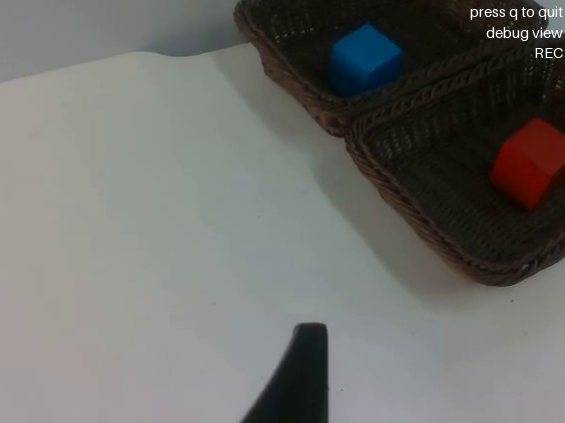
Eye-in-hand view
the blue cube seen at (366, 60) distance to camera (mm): 571
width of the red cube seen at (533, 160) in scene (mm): 69
